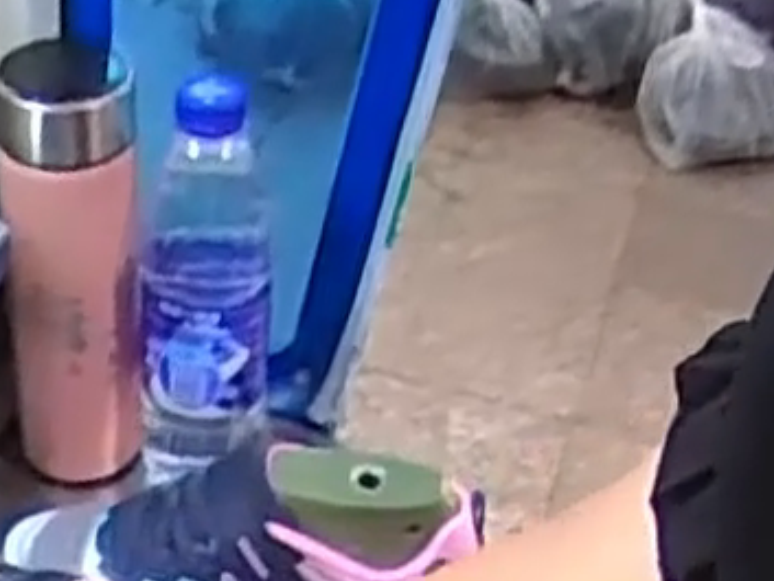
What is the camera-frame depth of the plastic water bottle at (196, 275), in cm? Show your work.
Edges: (204, 71), (204, 465)
Real size parallel to the image plane ~ 18.9 cm
Apparent size = 465 - 71 = 394 px
Focal length ~ 1510 px
Distance from the camera = focal length * real size / apparent size = 1510 * 18.9 / 394 = 72.4 cm
